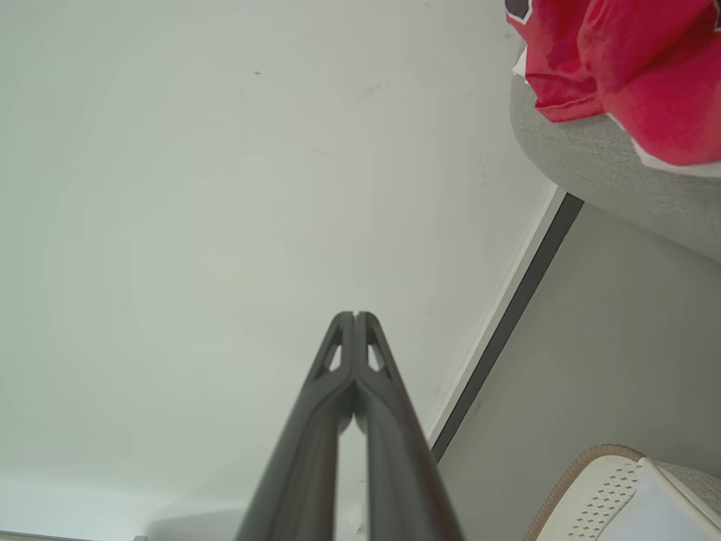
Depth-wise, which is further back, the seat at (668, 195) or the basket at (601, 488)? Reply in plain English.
I'd go with the basket.
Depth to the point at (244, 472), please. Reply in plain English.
About 0.870 m.
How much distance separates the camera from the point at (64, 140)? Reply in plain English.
Looks like 0.554 m.
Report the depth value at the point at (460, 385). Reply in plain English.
The depth is 0.811 m.
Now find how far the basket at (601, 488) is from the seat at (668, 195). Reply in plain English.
approx 0.347 m
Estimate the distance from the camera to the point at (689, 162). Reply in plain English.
It's 0.129 m away.
